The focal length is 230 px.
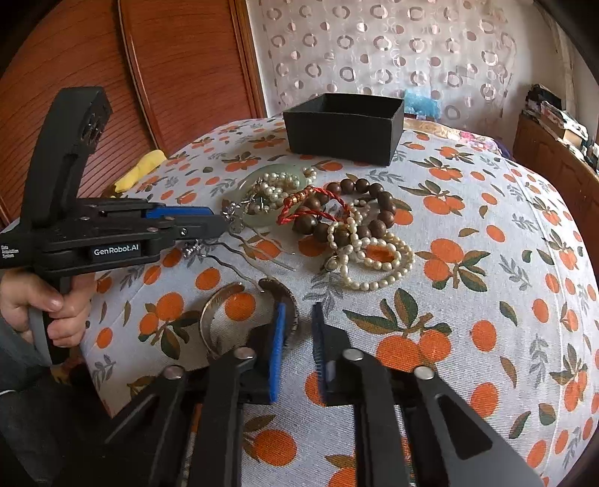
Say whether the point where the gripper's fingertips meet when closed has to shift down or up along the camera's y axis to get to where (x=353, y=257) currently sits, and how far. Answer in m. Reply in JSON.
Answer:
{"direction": "up", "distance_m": 0.033}

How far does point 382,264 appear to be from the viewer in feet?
0.471

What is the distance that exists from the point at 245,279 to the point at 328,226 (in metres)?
0.068

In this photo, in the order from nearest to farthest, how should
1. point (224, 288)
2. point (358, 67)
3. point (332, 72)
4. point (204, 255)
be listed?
point (224, 288) → point (204, 255) → point (358, 67) → point (332, 72)

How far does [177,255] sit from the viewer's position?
18.3cm

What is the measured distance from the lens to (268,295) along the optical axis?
145 millimetres

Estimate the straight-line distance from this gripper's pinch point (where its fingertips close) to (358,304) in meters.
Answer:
0.035

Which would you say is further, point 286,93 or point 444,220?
point 286,93

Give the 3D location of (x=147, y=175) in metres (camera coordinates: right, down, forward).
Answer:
(-0.278, -0.143, 0.342)

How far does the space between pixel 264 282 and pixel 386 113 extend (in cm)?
29.4

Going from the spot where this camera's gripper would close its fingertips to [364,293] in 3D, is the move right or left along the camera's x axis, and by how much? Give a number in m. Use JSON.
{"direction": "right", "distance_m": 0.039}

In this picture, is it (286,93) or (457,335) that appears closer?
(457,335)

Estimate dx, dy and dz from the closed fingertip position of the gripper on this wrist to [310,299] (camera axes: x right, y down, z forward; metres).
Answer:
(0.006, -0.008, 0.010)

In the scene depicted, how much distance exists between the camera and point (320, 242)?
0.531ft

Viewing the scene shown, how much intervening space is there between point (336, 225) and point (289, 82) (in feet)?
7.601

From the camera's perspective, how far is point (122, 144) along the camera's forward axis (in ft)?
2.047

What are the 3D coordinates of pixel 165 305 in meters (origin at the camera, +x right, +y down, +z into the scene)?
(-0.099, 0.040, 0.149)

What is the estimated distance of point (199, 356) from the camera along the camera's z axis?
12.2 centimetres

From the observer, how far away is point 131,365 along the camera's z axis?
0.385 ft

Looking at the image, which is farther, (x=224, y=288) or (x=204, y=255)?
(x=204, y=255)

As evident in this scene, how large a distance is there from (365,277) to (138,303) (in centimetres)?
17.7

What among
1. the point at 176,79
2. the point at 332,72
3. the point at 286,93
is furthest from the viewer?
the point at 286,93

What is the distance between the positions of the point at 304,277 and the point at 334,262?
0.022 m

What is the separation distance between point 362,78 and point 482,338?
2176 millimetres

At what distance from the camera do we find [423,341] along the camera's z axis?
10.9cm

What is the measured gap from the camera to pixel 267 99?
2.013 m

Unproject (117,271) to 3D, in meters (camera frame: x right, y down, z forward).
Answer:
(-0.186, 0.019, 0.183)
